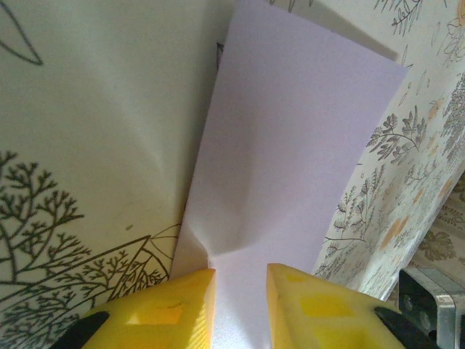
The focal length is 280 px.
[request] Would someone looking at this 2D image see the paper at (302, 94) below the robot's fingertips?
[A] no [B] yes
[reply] A
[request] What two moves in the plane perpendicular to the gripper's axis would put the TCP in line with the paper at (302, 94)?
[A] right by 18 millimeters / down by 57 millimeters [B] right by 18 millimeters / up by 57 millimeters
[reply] B
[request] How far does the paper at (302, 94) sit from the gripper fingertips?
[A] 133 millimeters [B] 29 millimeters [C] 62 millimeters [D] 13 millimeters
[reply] C
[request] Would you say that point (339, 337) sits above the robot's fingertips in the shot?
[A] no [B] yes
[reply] A
